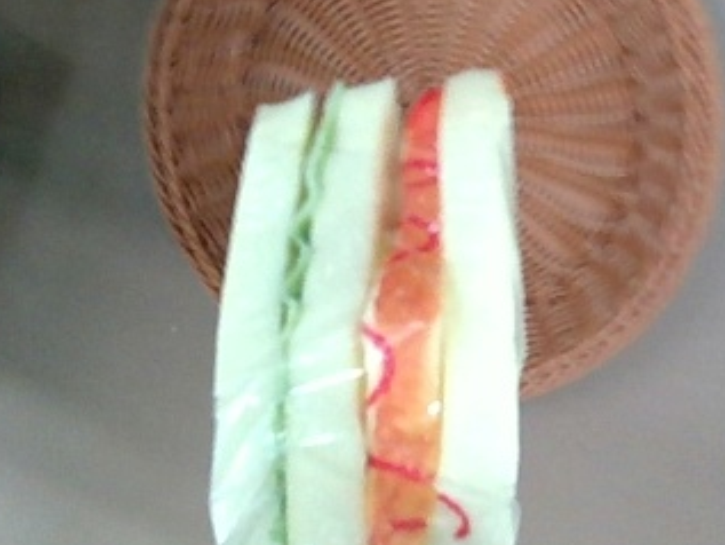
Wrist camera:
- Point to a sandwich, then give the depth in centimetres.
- <371, 413>, 13.3 centimeters
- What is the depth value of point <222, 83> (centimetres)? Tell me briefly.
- Its depth is about 49.3 centimeters.
